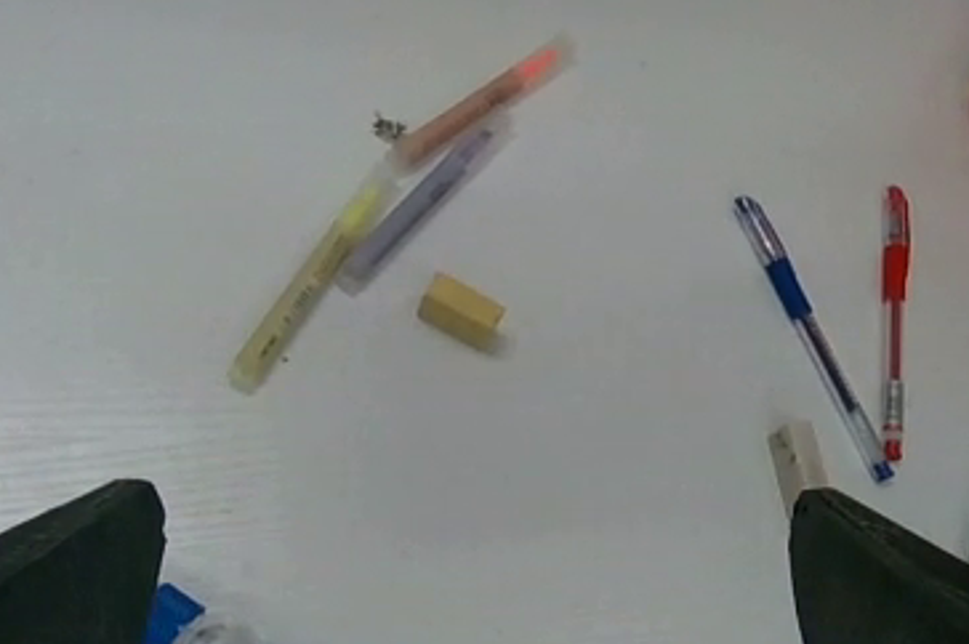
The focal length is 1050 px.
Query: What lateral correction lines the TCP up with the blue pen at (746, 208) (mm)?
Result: About 118 mm right, I think.
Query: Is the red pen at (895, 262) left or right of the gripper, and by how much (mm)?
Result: 193 mm right to line up with the red pen at (895, 262).
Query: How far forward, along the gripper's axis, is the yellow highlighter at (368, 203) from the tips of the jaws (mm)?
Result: Roughly 265 mm ahead of the tips.
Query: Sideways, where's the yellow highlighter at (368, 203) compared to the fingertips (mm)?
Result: Should be 57 mm left.
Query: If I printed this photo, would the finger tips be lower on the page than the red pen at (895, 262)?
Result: Yes.
